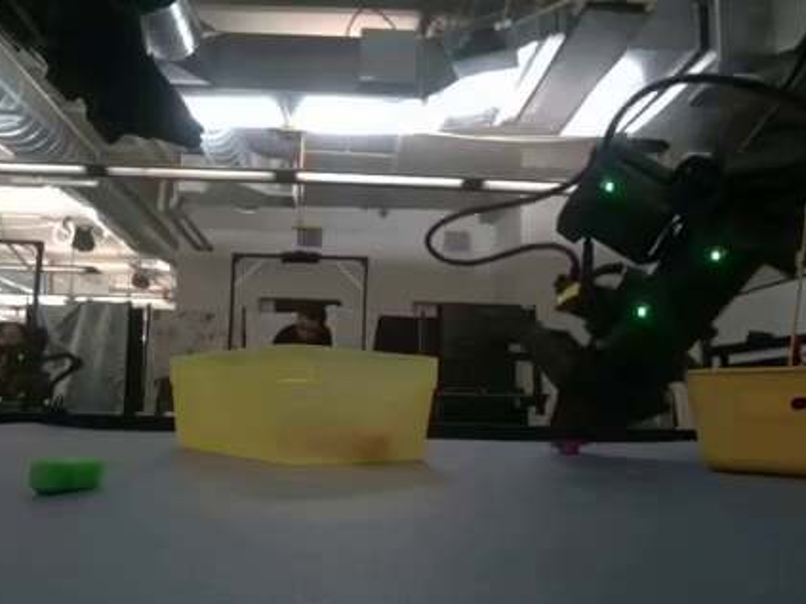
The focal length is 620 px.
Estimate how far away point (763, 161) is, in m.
0.393
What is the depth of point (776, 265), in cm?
40.1
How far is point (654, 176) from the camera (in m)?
0.443
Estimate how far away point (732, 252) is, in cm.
40.3
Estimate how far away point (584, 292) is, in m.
0.484
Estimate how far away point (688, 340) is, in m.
0.439
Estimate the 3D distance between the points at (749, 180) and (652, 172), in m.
0.063
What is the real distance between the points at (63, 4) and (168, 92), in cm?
7.0
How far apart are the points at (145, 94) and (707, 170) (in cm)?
36.3
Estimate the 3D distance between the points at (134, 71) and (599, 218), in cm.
32.4
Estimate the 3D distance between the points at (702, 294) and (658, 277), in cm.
3.1
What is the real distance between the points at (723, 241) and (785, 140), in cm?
7.2
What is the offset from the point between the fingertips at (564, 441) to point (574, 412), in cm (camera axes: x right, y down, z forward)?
-0.7, -2.9, -4.2
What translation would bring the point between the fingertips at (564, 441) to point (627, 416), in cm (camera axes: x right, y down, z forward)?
4.2, -2.4, -2.7
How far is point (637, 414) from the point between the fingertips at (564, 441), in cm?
6.3
